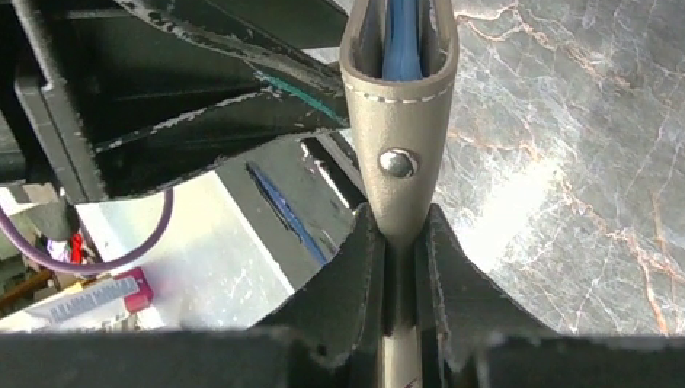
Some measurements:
Which of these two is further from the camera: pixel x=384, y=185, pixel x=74, y=297?
Answer:
pixel x=74, y=297
Along the viewing direction, how far away is pixel x=301, y=225 (cm)? No need to be exact.
Answer:
approx. 42 cm
depth from camera for pixel x=560, y=63
Use cm. No need to be exact.
Answer:
approx. 22 cm
Pixel x=521, y=12: less than 9 cm from camera? True or false?
Answer:
false
How far is pixel x=111, y=28 from where the picture was taken (cm)? No need to be exact.
Answer:
approx. 15 cm
What is the distance between the camera and pixel x=602, y=150 (cm)? No need to be exact.
Answer:
approx. 22 cm
